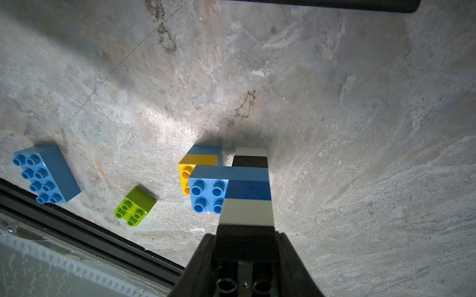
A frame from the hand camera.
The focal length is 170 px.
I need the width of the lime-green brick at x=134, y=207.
approximately 3.2 centimetres
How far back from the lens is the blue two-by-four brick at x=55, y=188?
approximately 19.5 centimetres
